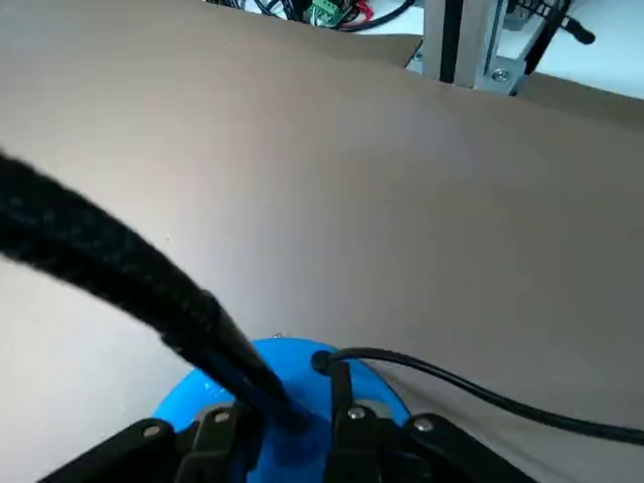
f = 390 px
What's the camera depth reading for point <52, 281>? 25.4 cm
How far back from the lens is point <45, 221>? 4.3 cm
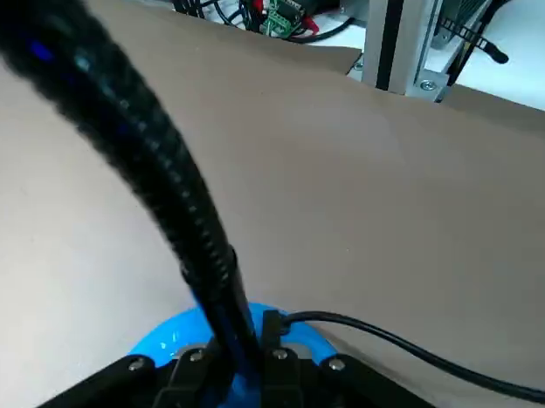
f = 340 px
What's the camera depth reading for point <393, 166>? 24.1 cm
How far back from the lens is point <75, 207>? 26.0 cm
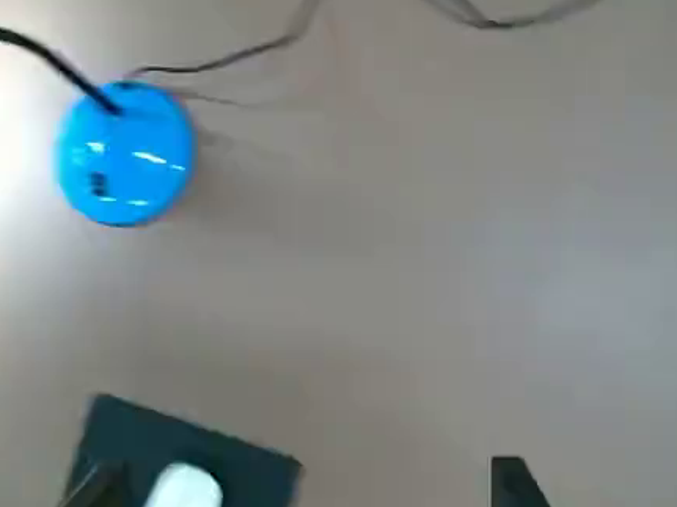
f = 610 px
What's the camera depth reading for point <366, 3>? 56.6 cm
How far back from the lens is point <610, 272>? 50.6 cm
